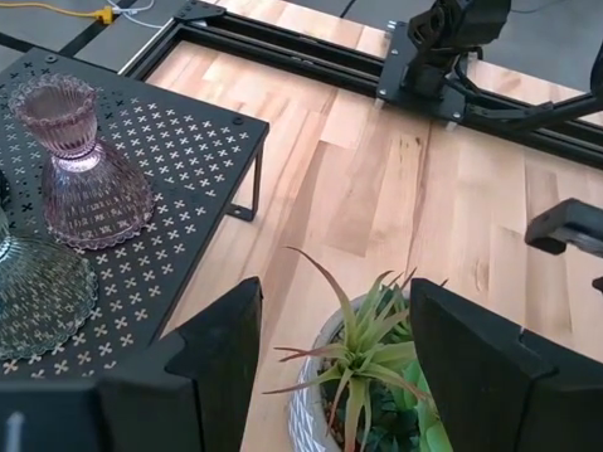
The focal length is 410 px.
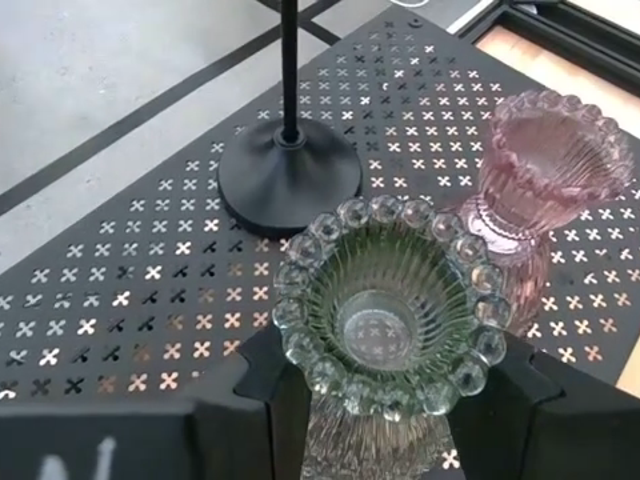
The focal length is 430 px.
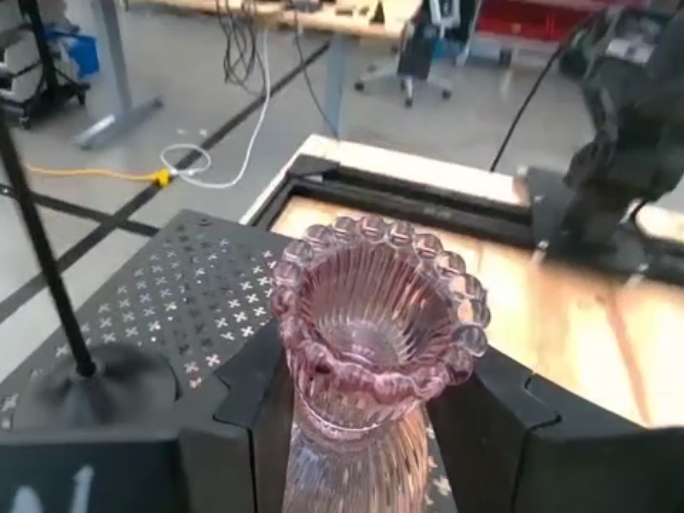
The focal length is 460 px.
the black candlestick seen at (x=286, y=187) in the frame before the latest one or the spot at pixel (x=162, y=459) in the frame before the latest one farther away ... The black candlestick seen at (x=286, y=187) in the frame before the latest one
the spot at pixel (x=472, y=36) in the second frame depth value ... 0.478 meters
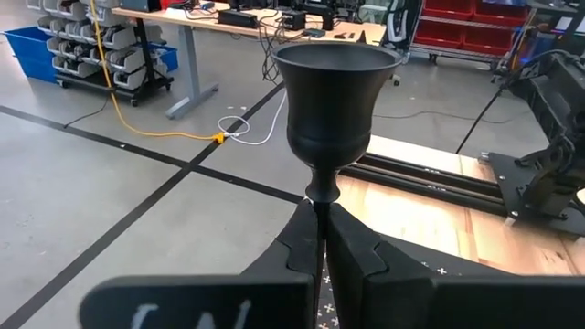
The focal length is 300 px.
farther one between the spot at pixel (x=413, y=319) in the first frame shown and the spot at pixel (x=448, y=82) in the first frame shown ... The spot at pixel (x=448, y=82) in the first frame shown
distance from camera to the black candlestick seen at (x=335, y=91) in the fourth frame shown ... 0.079 meters
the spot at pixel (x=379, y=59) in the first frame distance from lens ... 0.621 meters
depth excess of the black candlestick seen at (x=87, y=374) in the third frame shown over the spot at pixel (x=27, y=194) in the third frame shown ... 0.049 meters
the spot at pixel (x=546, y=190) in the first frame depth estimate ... 0.540 meters
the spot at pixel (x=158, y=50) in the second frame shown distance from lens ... 1.714 meters
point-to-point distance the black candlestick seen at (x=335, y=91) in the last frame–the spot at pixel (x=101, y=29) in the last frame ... 2.783 meters
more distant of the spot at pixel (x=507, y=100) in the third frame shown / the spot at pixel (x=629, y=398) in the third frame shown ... The spot at pixel (x=507, y=100) in the third frame shown
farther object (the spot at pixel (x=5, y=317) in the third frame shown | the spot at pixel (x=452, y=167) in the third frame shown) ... The spot at pixel (x=5, y=317) in the third frame shown
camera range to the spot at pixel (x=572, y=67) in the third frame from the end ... 0.476 meters
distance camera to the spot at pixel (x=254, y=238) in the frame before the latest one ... 0.311 meters
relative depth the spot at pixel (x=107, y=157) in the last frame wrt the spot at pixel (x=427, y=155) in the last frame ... 1.291 meters
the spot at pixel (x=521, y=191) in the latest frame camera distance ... 0.539 meters
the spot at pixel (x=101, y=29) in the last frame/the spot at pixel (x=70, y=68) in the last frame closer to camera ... The spot at pixel (x=101, y=29) in the last frame
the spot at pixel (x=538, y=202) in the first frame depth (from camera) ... 0.526 meters
